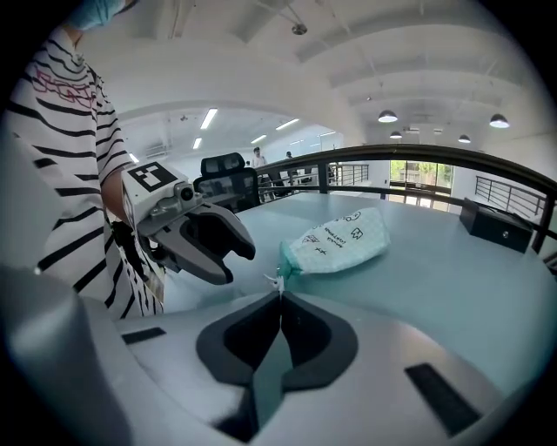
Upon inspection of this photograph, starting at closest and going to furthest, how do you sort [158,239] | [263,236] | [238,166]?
1. [158,239]
2. [263,236]
3. [238,166]

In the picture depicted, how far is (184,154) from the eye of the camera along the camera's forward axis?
3.76 meters

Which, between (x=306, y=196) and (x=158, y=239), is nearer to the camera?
(x=158, y=239)

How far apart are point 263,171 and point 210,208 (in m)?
1.18

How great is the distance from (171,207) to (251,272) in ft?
0.54

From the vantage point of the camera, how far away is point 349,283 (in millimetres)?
169

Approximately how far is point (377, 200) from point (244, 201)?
926 millimetres

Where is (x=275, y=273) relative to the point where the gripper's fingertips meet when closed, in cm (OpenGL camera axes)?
(-0.2, -2.9, -11.1)

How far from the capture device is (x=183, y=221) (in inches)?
5.62

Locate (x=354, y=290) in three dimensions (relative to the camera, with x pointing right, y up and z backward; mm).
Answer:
(102, -89, -156)

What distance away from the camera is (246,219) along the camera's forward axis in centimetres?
52.5

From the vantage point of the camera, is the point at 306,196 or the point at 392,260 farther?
the point at 306,196

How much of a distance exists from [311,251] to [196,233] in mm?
169

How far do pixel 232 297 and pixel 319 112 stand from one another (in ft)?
15.28

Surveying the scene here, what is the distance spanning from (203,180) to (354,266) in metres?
1.06

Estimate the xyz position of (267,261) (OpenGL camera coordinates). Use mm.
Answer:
(-25, -71, -251)

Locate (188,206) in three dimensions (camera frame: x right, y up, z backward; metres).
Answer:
(-0.127, 0.027, -0.159)

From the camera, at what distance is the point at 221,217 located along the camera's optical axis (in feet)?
0.57

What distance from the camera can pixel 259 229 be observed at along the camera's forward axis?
15.98 inches

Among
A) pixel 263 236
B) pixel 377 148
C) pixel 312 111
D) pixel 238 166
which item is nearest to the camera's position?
pixel 263 236

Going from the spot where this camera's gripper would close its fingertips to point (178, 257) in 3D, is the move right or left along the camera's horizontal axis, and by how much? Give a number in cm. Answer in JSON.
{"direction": "left", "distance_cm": 9.4}

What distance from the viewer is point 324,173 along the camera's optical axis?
2.715 ft

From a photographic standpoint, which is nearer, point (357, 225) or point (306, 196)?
point (357, 225)

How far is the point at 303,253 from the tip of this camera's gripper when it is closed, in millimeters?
96

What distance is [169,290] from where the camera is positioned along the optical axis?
0.19m

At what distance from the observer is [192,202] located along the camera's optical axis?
0.541 feet

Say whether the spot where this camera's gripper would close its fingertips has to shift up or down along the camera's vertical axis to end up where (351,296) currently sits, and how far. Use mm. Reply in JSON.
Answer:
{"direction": "down", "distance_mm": 41}
